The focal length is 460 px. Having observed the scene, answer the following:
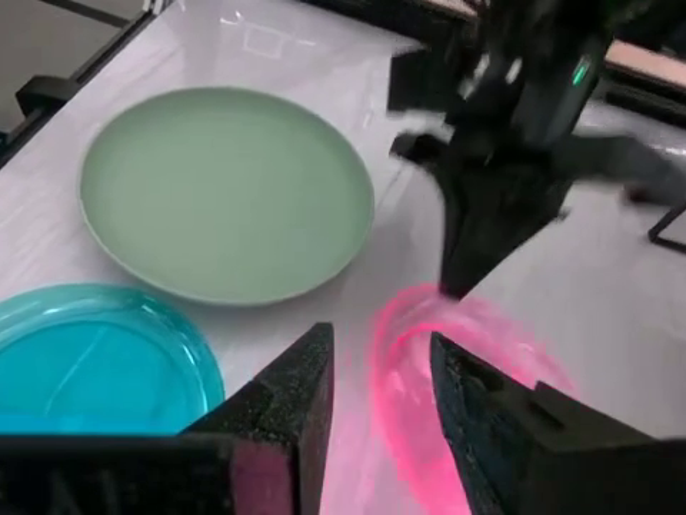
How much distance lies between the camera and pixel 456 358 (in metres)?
0.087

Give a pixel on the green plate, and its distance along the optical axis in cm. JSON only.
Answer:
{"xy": [230, 193], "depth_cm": 33.5}

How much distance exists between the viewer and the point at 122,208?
11.69 inches

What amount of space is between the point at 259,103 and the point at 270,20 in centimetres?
18.0

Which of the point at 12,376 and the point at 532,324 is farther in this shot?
the point at 532,324

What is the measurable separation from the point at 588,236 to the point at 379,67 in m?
0.259

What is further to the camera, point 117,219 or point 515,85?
point 117,219

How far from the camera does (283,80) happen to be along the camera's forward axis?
1.425ft

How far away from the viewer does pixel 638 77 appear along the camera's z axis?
0.549 m

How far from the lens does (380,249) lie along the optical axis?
341 millimetres

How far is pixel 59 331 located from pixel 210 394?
0.093 m

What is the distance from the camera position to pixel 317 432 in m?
0.081

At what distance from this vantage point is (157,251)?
29.1 centimetres

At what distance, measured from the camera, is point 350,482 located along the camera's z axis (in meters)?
0.246

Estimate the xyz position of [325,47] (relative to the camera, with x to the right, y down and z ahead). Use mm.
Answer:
(-19, -216, 481)

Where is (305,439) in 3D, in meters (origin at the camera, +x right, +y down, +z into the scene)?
(-0.006, 0.027, 0.068)

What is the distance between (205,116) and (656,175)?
29.3cm

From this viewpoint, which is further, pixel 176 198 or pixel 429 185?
pixel 429 185
